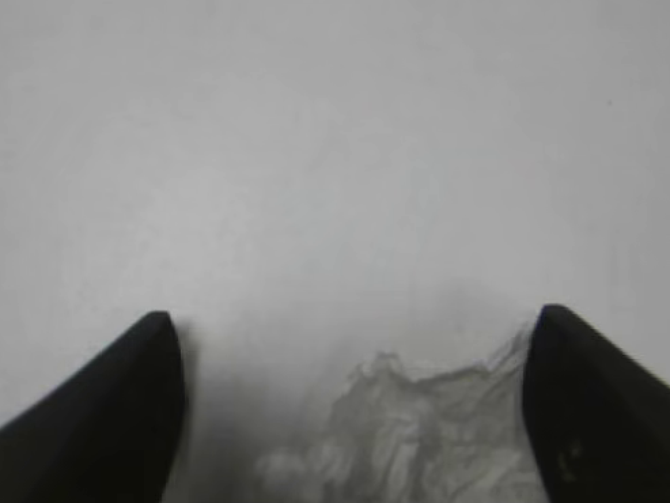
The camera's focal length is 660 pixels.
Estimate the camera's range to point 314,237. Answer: Around 0.117 m.
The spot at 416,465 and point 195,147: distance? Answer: Around 0.067 m.
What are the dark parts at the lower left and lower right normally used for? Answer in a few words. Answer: Gripping and holding objects
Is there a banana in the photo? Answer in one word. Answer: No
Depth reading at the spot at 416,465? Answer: Around 0.113 m.
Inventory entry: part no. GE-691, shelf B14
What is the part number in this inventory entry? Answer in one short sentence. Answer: The part number is GE-691.
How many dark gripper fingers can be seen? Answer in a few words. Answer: Two gripper fingers
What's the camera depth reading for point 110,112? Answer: Around 0.120 m.
